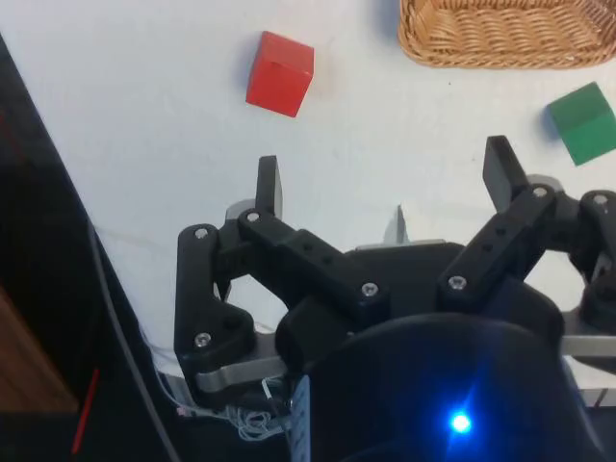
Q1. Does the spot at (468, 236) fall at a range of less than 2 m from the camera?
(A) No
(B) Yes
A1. (B)

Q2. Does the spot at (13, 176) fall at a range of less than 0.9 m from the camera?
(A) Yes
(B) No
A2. (B)

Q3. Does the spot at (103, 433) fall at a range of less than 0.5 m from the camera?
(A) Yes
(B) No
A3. (B)

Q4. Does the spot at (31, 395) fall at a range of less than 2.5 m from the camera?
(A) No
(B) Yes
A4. (B)

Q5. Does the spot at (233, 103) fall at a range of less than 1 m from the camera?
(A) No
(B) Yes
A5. (B)

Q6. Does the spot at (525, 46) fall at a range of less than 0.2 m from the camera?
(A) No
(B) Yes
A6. (A)

